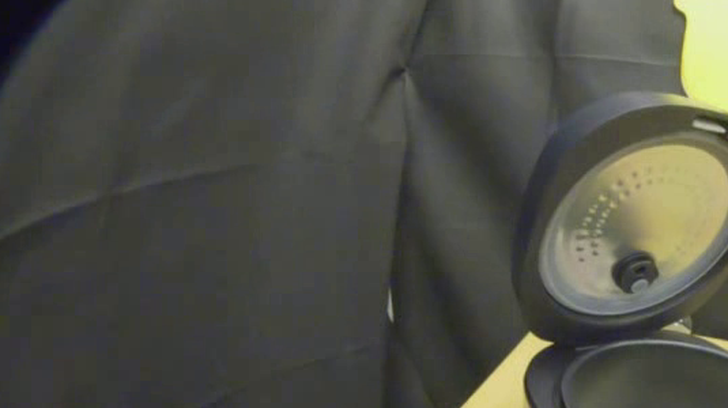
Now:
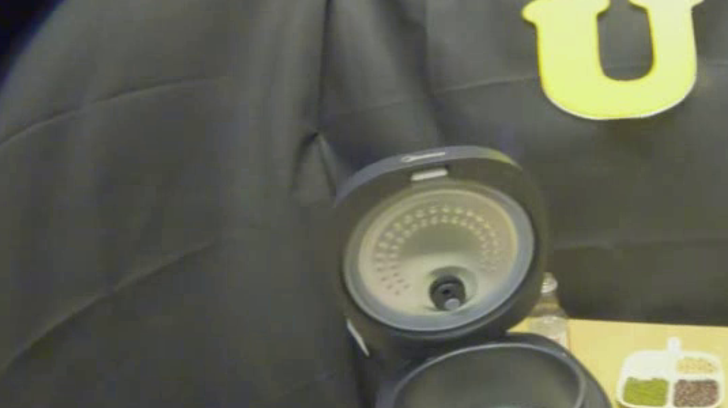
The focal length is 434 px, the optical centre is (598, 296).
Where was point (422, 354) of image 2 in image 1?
[574, 339]
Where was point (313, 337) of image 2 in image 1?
[344, 301]
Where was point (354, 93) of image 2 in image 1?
[460, 36]
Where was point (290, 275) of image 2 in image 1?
[336, 222]
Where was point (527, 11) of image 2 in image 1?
[678, 1]
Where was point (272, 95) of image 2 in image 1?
[370, 14]
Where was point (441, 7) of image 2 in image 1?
out of view
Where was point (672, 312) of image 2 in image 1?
out of view
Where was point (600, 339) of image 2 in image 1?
hidden
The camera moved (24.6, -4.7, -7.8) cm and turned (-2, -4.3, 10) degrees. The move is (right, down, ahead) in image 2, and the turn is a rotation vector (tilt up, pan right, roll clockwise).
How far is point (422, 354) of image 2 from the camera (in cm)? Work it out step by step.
Same point in image 1: (574, 339)
Lens distortion: too large to triangulate
Depth ≈ 53.4 cm
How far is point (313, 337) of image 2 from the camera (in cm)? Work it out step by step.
Same point in image 1: (344, 301)
Lens distortion: too large to triangulate
Depth ≈ 89.6 cm
